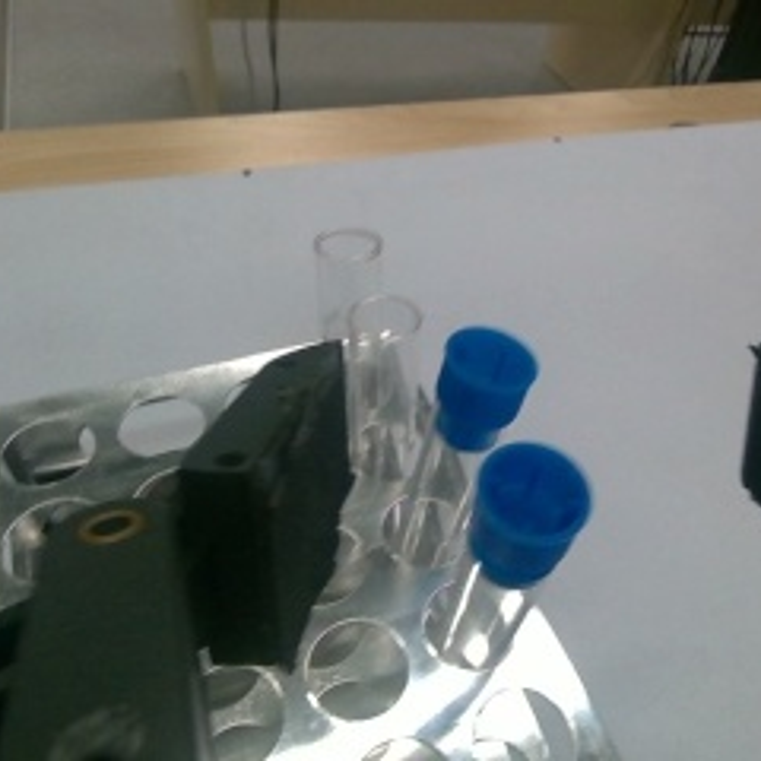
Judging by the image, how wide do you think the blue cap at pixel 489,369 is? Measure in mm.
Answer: 14
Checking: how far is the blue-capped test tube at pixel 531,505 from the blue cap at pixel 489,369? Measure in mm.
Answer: 24
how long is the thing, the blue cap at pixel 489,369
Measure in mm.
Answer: 22
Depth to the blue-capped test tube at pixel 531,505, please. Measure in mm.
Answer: 117
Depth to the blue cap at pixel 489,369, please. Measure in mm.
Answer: 117
